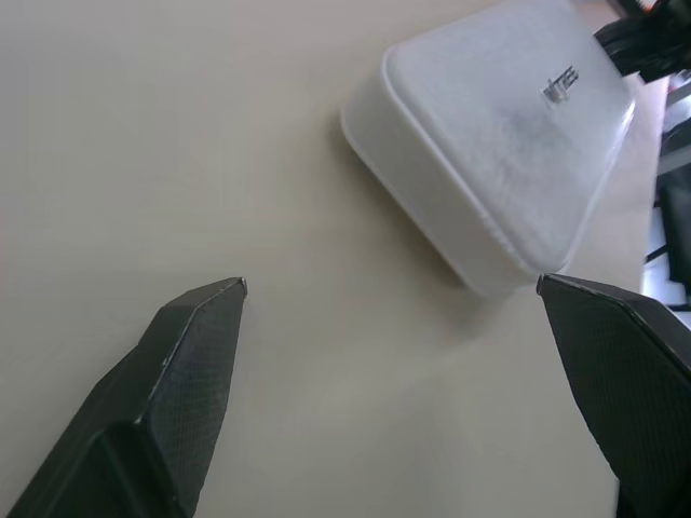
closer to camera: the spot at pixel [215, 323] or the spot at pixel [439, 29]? the spot at pixel [215, 323]
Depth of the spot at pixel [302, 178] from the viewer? about 12.6 centimetres
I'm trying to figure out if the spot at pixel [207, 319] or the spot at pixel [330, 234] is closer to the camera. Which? the spot at pixel [207, 319]
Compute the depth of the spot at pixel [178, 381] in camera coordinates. about 6.3 centimetres
